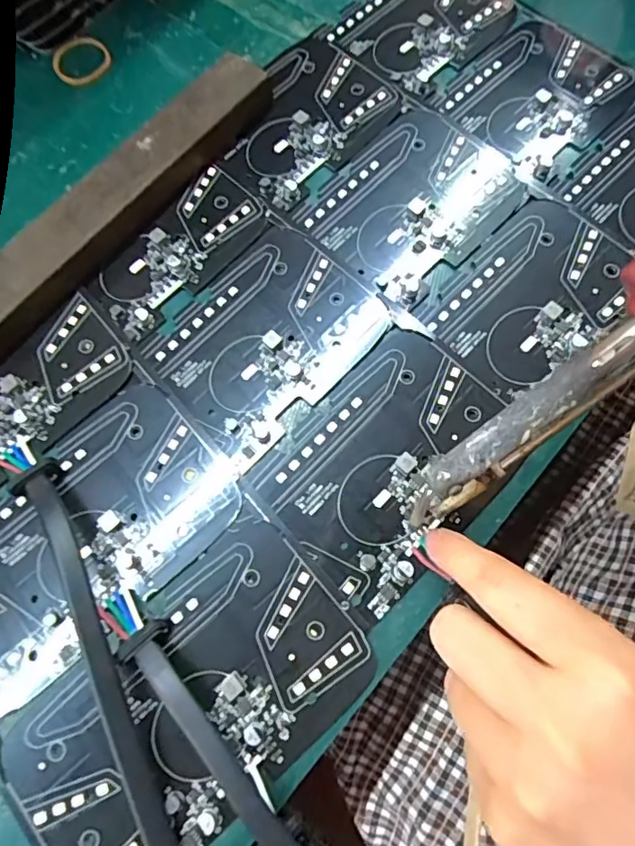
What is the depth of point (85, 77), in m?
0.29
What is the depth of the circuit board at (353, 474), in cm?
22.0
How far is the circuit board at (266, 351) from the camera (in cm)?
24.1
